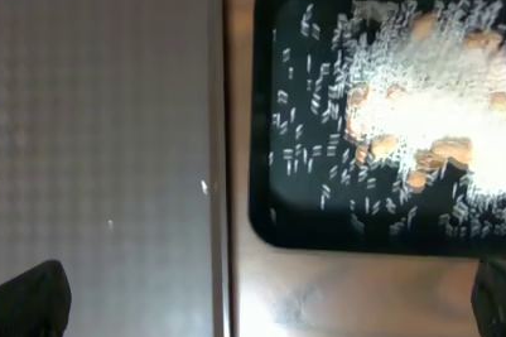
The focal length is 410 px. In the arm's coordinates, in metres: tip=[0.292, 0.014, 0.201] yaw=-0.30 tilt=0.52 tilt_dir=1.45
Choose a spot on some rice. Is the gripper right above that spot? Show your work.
Rice: at (468, 110)
Spot straight below the gripper: (291, 214)
Gap right in the image ≈ 0.125 m
Gap up in the image ≈ 0.075 m
Image right, in the arm's axes = (cos(yaw), sin(yaw)) = (cos(-0.30), sin(-0.30)) = (0.955, -0.296)
Image up, in the arm's axes = (-sin(yaw), cos(yaw)) = (0.296, 0.955)
Move = gap right × image right + gap up × image up = 0.125 × (0.955, -0.296) + 0.075 × (0.296, 0.955) = (0.142, 0.035) m
Target = tip + move = (0.292, 0.014) + (0.142, 0.035) = (0.434, 0.049) m
Length of the move = √(0.142² + 0.035²) = 0.146 m
Lined up (within 0.02 m)? 0.146 ≥ 0.02, so no
